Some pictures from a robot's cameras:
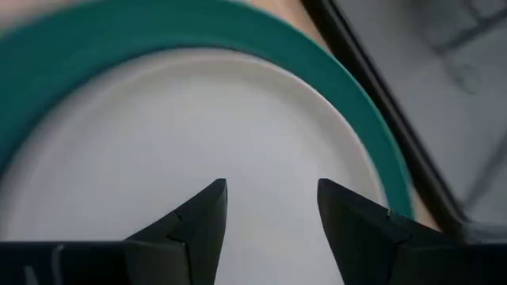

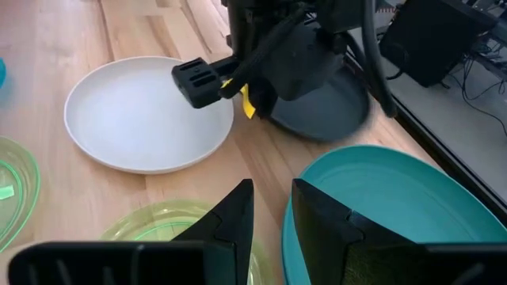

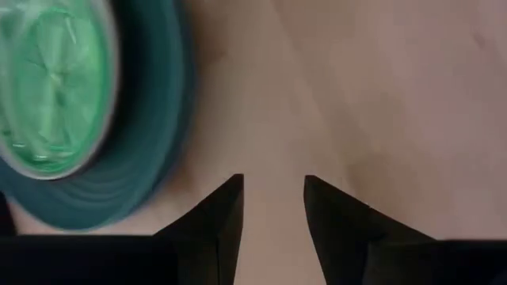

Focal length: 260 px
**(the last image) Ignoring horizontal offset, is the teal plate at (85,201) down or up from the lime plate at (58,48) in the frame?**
down

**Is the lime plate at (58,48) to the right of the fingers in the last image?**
no

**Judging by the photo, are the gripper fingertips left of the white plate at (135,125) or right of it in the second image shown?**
right

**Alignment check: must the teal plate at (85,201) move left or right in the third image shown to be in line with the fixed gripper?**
right

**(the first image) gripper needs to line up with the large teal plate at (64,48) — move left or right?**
left

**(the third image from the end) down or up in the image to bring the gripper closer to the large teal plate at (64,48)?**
up

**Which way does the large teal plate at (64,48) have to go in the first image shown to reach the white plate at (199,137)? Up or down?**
down

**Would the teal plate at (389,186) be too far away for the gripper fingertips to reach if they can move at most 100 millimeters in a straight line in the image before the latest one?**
yes

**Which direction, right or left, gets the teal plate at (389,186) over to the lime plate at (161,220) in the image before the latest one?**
left

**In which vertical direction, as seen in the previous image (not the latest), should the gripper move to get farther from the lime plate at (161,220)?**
up

